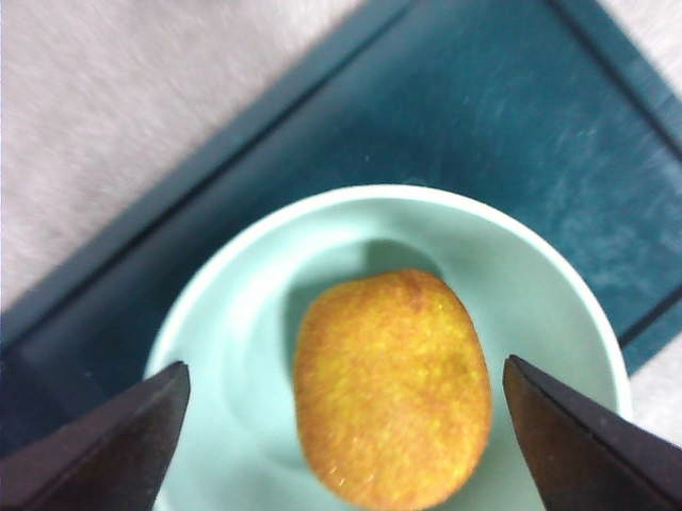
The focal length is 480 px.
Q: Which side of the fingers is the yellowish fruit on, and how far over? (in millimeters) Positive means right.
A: +11
